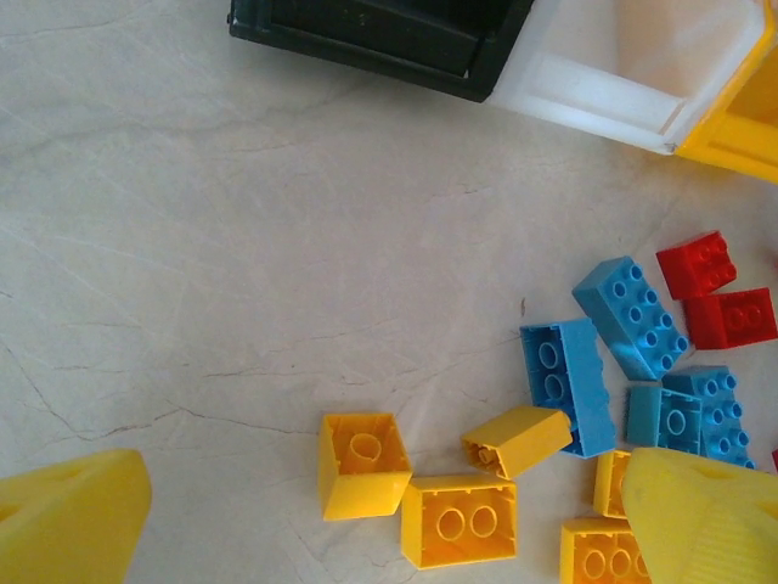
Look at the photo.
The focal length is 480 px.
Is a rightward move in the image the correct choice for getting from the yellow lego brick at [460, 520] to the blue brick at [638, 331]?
yes
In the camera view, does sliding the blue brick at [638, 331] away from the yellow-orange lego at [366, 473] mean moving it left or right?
right
